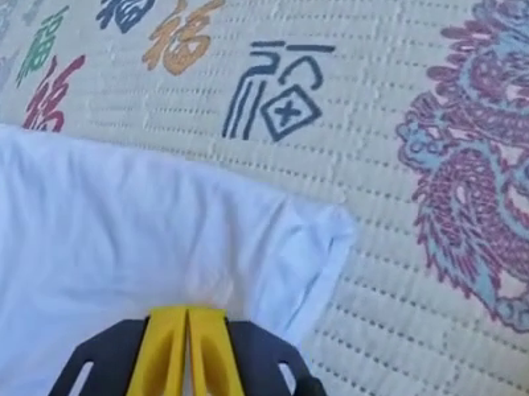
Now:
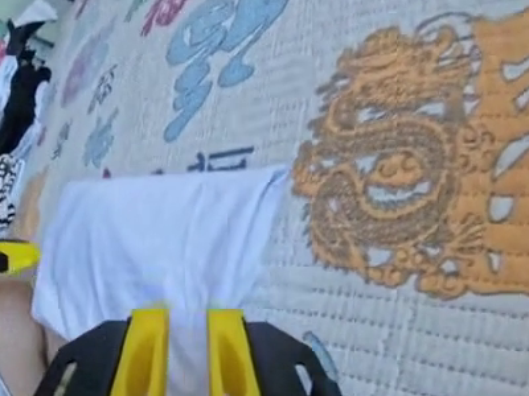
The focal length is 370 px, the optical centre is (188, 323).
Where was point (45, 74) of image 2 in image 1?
out of view
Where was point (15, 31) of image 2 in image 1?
out of view
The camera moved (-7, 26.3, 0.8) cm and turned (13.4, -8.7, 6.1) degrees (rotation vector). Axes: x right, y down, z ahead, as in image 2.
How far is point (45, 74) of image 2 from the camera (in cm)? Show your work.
Same point in image 1: out of view, so can't triangulate
Estimated depth ~ 67.5 cm
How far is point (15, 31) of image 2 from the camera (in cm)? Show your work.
Same point in image 1: out of view, so can't triangulate
Estimated depth ~ 95.5 cm
